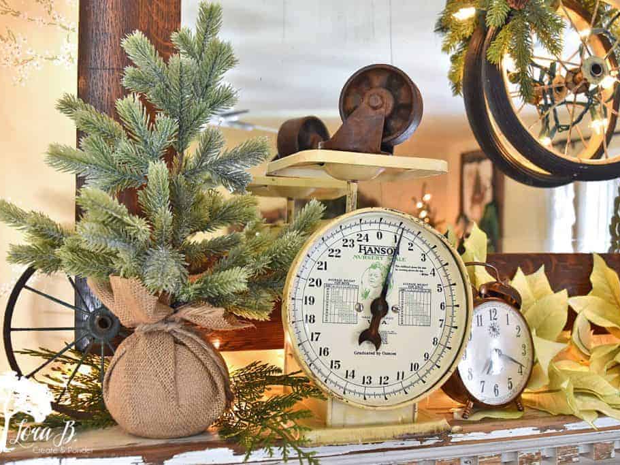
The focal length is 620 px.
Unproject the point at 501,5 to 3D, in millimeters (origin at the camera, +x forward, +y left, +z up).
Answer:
(1249, -386, 458)

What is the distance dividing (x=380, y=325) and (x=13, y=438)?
53 cm

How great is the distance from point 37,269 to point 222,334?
36 cm

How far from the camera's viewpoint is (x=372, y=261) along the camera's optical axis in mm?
907

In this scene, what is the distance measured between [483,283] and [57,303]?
0.74 meters

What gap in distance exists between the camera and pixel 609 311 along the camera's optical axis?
1289 mm

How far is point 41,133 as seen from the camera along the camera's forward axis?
3.53 ft

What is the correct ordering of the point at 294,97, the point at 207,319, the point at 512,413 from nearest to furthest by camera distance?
the point at 207,319 → the point at 512,413 → the point at 294,97

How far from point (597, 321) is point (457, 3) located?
0.73 meters

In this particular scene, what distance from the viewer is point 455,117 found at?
1.33 meters

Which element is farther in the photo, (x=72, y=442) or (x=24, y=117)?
(x=24, y=117)

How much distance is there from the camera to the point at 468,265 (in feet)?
3.71

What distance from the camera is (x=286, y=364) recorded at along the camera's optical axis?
1.06m

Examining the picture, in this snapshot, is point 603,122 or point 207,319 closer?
point 207,319

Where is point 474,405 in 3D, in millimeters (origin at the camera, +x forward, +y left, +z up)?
(1004, -266, -280)

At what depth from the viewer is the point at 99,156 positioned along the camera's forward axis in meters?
0.82

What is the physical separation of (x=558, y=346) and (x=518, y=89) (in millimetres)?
580

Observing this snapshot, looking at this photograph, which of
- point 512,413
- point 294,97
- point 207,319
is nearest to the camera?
point 207,319

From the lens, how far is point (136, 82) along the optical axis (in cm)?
85

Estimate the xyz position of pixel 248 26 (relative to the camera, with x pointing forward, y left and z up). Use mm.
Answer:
(1185, 116, 391)

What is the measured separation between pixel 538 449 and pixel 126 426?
0.65 m

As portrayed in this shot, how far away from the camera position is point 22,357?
107 cm

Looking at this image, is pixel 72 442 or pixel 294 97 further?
pixel 294 97
